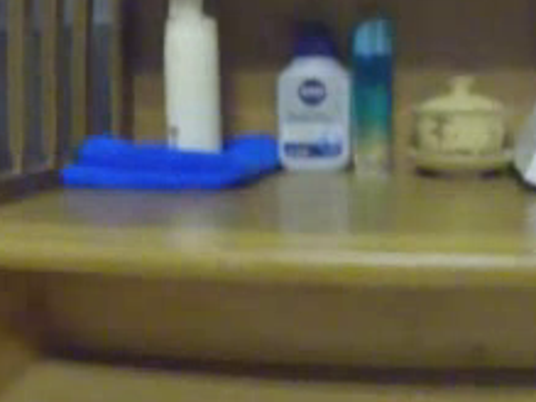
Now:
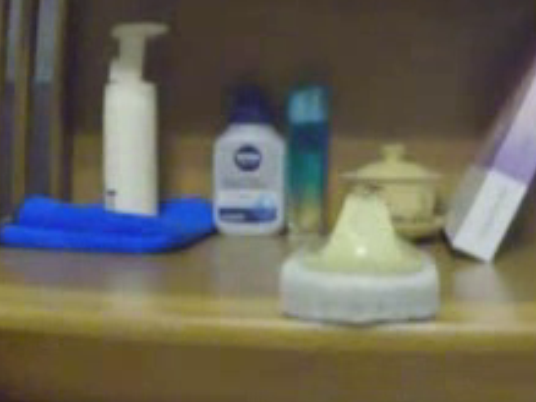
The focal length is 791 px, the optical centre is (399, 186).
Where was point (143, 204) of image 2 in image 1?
[206, 141]
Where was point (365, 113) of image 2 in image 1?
[431, 46]
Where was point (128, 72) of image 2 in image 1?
[188, 7]
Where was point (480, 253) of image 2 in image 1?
out of view
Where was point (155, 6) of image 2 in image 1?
out of view
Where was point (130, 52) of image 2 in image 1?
out of view
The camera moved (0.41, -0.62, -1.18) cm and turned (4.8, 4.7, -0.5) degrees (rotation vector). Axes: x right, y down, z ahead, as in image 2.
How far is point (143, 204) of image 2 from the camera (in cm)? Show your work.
In image 1: (206, 141)
Lens distortion: too large to triangulate
Depth ≈ 61.2 cm
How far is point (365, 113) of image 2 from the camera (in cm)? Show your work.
In image 1: (431, 46)
Lens distortion: too large to triangulate
Depth ≈ 68.5 cm
